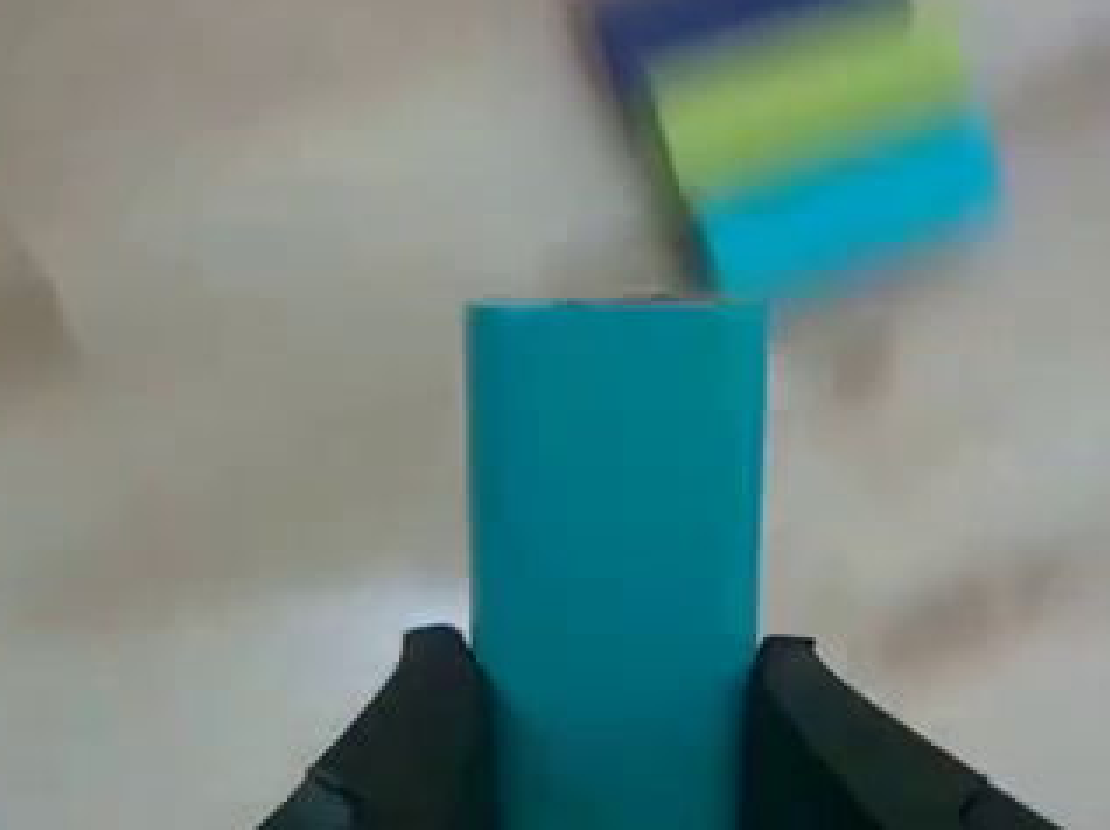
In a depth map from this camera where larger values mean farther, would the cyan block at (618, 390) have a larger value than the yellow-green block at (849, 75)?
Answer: no
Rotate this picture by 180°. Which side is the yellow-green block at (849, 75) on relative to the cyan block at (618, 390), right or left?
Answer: left
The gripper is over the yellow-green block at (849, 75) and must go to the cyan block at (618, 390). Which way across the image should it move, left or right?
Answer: left
